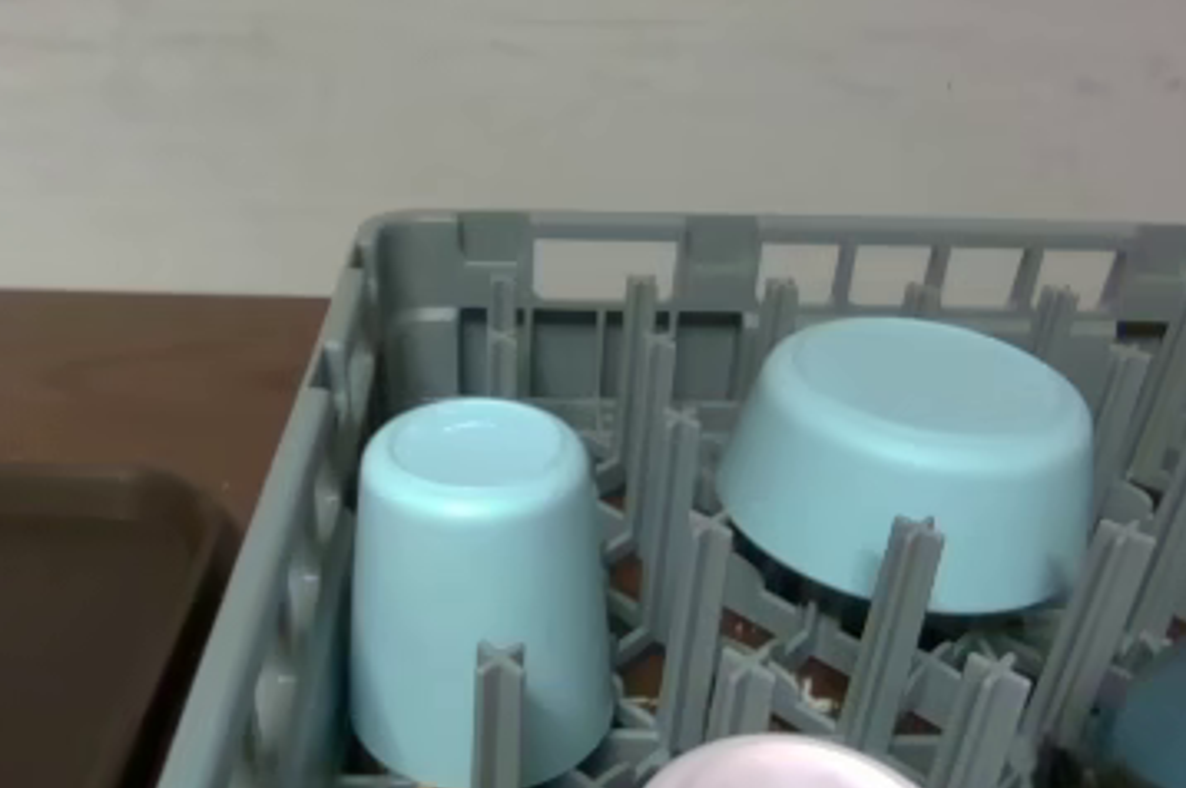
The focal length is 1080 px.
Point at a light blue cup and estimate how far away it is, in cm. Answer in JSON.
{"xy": [478, 534], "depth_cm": 24.9}
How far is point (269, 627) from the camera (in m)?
0.232
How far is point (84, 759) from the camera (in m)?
0.315
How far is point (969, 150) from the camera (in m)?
0.557
